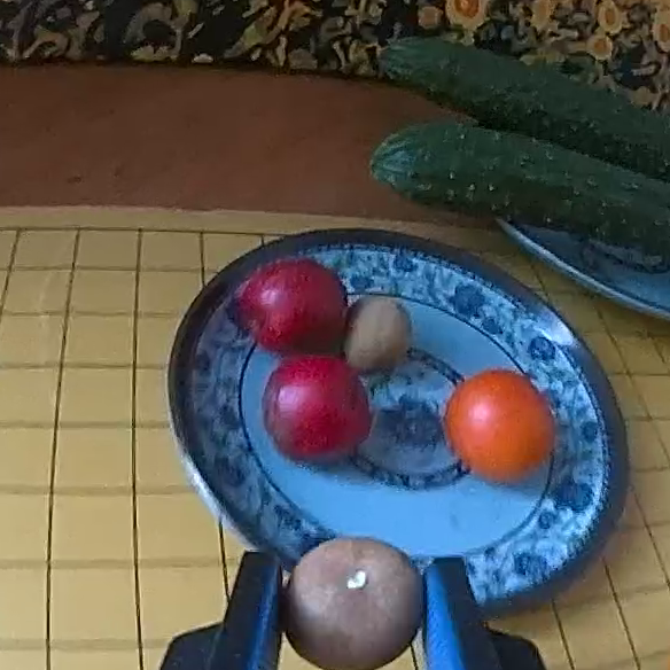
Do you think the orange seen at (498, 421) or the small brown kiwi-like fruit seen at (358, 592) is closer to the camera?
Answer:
the small brown kiwi-like fruit
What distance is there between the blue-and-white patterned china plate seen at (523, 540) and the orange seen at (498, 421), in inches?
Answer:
roughly 1.5 in
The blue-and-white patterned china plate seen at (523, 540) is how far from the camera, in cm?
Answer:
roughly 20.2 cm
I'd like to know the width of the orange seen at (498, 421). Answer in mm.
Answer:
roughly 30 mm
